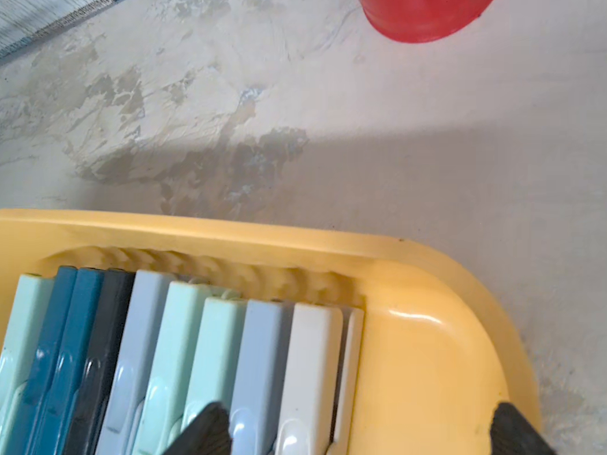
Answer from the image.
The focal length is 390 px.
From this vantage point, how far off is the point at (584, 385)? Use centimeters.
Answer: Its depth is about 15.3 cm.
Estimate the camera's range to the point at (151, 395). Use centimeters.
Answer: 22.4 cm.
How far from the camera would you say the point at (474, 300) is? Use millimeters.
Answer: 121 mm from the camera.
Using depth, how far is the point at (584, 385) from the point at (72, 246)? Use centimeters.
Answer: It's about 30.7 cm.
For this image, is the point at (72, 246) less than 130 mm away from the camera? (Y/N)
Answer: N
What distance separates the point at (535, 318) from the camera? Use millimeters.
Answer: Depth: 167 mm.
